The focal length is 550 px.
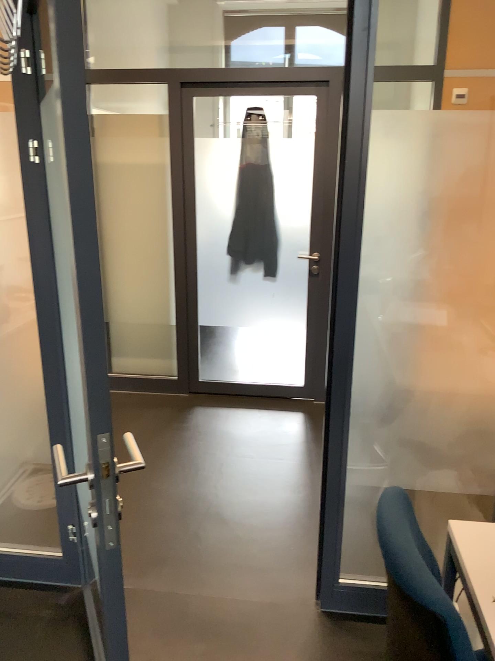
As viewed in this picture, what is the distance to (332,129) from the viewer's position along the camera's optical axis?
335cm

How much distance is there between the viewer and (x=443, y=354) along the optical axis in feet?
5.83

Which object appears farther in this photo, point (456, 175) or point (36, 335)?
point (36, 335)

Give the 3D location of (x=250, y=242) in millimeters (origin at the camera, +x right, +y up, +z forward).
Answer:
(24, 535, 3654)

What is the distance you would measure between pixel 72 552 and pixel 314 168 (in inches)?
98.9

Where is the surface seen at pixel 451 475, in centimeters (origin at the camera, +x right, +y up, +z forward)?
(70, -52, 189)

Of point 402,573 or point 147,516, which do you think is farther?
point 147,516

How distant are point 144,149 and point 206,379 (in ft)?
5.27

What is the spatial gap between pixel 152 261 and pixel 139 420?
3.59 feet

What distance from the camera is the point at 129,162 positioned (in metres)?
3.64

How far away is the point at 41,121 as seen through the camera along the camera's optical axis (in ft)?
5.26

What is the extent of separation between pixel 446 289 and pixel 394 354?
26cm

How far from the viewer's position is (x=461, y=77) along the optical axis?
10.4 ft

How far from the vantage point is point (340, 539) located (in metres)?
2.28

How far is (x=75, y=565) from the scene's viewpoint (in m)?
2.13

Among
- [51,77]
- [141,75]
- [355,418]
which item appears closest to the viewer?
[51,77]

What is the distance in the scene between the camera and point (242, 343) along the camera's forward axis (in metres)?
3.82

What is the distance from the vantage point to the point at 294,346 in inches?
149

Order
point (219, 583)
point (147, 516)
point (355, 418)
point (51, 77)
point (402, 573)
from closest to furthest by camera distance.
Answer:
point (402, 573), point (51, 77), point (355, 418), point (219, 583), point (147, 516)

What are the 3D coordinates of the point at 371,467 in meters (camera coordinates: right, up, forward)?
(0.44, -0.51, 1.93)

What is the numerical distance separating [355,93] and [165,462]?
85.9 inches

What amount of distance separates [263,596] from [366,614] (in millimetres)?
388

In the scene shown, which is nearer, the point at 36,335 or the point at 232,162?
the point at 36,335
